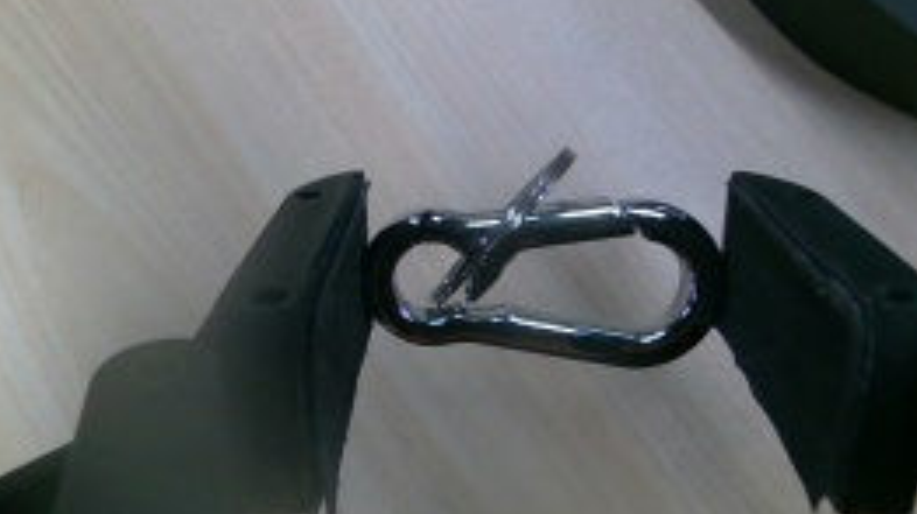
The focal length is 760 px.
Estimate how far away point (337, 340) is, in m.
0.081
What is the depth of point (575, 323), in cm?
9.1
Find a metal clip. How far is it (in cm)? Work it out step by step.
Pixel: (526, 225)
Edge pixels: (380, 234), (724, 273)
Size in the image = √((724 − 380)² + (273 − 234)²) = 346 px
True size ≈ 4.2 cm
Distance = focal length × true size / size in the image = 760 × 4.2 / 346 = 9.2 cm
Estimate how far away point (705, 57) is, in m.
0.149
